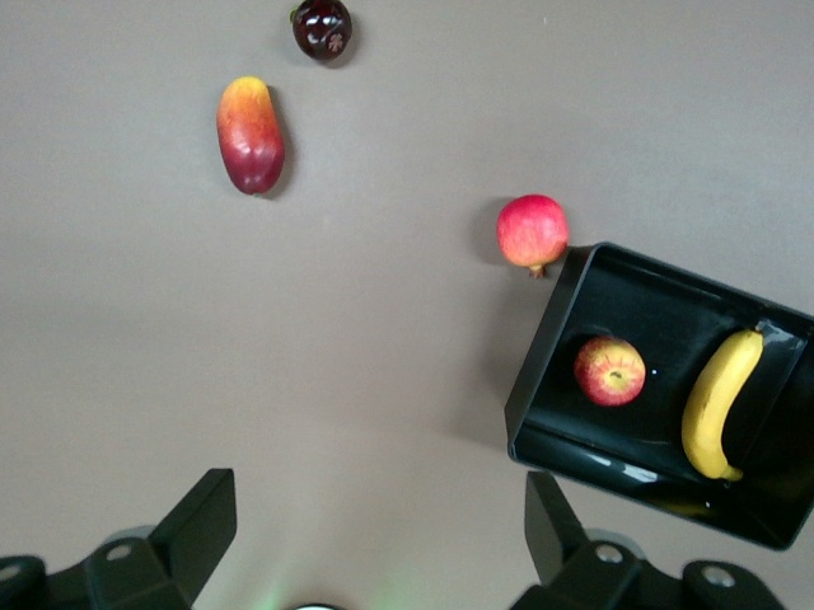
Camera stays still; the apple moves. Right or left to be horizontally centred?
Left
Horizontal direction for moving the box at (542, 369) to the banana? (left/right)
Right
At a 1.5 inches opening, is the apple narrow enough for the gripper fingers?
No
